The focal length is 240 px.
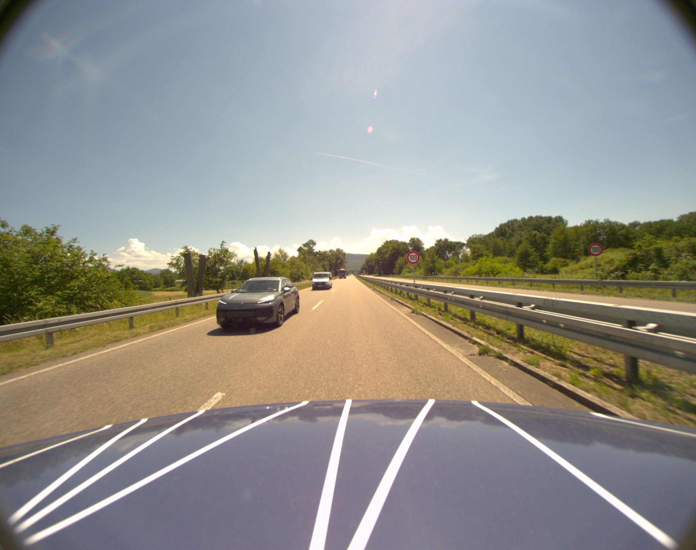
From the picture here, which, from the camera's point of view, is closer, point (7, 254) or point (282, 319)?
point (282, 319)

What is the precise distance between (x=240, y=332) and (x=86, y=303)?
881 centimetres

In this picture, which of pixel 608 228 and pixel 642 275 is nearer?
pixel 642 275

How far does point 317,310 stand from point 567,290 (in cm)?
1533

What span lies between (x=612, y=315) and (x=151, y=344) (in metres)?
13.8

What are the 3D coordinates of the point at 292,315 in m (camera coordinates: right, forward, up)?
(-2.41, 10.32, -1.60)

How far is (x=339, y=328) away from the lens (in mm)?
7728

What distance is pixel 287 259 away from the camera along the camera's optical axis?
6507 cm

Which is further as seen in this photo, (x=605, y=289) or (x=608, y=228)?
(x=608, y=228)

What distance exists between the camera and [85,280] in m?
10.6

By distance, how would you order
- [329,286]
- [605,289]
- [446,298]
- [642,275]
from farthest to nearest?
[329,286], [605,289], [642,275], [446,298]

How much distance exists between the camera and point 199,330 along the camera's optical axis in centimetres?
795

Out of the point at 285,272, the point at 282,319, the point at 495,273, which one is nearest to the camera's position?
the point at 282,319

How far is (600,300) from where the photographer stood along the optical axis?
11.2 meters

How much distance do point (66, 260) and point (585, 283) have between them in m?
25.0

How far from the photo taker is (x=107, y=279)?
11240mm

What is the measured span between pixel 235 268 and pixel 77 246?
3259 cm

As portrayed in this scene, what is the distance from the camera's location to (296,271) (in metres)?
55.6

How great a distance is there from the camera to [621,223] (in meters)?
71.8

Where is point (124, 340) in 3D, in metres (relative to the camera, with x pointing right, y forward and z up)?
(-6.13, 6.67, -1.71)

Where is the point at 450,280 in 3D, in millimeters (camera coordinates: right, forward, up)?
(15319, 37168, -403)

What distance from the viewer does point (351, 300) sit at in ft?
50.6

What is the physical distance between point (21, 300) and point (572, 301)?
22.0 meters
